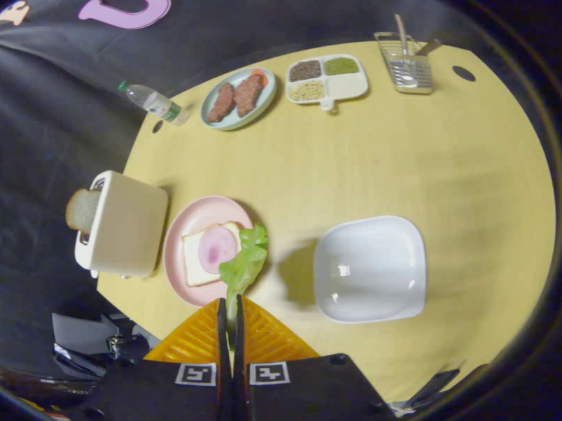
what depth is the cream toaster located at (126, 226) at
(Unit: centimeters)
Its depth is about 37.2 cm.
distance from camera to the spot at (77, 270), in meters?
I'd say 0.678 m.
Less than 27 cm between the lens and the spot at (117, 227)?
no
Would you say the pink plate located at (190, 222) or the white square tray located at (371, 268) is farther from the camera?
I'd go with the pink plate.
